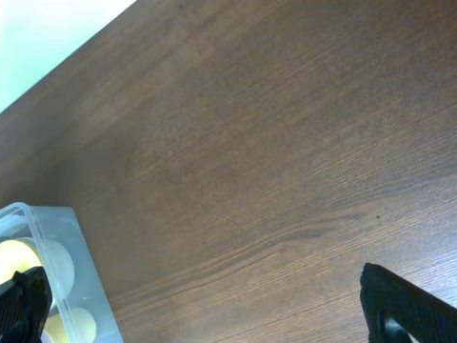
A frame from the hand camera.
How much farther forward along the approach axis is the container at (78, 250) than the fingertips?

29.6cm.

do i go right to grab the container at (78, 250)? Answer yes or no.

No.

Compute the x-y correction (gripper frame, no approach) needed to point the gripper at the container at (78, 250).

Left: 18.1cm, then down: 22.9cm.

